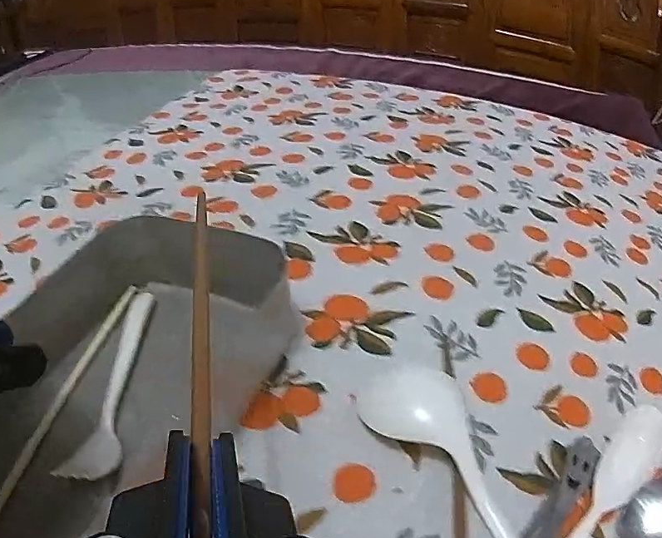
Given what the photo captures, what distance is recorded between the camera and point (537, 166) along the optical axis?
48.0 cm

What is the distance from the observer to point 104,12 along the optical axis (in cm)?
146.3

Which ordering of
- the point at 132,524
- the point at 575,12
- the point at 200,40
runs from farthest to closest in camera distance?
the point at 200,40, the point at 575,12, the point at 132,524

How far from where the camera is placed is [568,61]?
3.488 ft

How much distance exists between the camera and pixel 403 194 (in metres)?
0.422

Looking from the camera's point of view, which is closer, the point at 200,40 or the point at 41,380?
the point at 41,380

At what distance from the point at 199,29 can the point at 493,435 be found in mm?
1459

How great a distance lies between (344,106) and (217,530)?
1.849 ft

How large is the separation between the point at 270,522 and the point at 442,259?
11.31 inches

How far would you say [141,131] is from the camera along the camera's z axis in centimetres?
54.4

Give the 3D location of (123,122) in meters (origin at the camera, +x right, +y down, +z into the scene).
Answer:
(-0.245, -0.186, 0.577)

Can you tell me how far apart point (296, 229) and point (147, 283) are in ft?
0.385

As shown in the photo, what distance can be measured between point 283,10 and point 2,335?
4.305ft

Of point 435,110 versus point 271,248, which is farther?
point 435,110

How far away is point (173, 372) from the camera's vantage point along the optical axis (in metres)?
0.264

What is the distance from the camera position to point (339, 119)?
55.3 cm

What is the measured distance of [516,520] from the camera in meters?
0.206

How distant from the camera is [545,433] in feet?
0.798

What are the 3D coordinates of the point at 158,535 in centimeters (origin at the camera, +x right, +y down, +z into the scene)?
(-2.8, 4.6, 7.6)

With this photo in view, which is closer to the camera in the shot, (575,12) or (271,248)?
(271,248)

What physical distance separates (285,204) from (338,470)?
237mm

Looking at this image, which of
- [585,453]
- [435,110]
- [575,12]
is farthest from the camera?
[575,12]

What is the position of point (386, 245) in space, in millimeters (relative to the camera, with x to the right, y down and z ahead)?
(40, -17, 365)
